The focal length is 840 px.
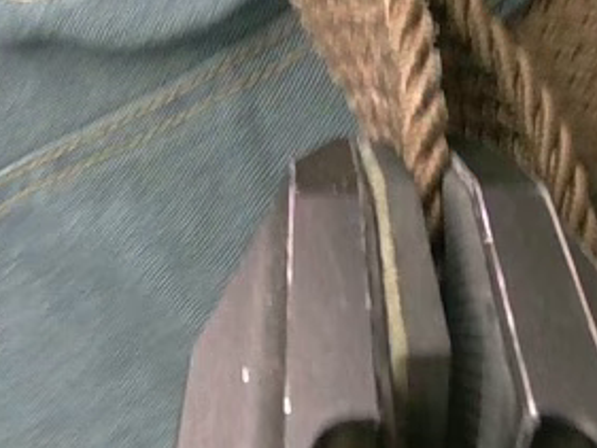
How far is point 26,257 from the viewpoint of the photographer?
229 mm

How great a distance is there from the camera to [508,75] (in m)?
0.094

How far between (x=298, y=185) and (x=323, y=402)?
0.83 inches

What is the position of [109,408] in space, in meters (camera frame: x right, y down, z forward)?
(-0.048, 0.047, 0.221)

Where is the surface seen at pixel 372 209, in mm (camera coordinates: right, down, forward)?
(7, -1, 73)

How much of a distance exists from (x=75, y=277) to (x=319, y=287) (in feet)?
0.553

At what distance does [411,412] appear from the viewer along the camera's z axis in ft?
0.212

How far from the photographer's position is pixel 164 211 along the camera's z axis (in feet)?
0.688

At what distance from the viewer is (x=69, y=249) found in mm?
223

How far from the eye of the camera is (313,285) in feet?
0.216

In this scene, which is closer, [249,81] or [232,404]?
[232,404]

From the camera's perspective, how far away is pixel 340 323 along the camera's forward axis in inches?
2.50

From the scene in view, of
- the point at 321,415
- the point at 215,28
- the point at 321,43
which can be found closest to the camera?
the point at 321,415

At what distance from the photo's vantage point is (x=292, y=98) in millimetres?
191

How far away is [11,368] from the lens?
0.769 ft

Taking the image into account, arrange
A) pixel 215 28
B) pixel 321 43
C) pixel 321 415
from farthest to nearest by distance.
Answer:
pixel 215 28 > pixel 321 43 > pixel 321 415

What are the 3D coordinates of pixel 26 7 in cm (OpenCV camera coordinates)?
(-7.1, -5.7, 21.8)

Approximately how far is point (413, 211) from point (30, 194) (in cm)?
17.4

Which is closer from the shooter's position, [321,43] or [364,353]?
[364,353]

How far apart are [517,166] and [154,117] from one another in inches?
5.72

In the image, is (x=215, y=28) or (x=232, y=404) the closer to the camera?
(x=232, y=404)

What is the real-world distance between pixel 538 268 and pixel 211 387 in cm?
2.7
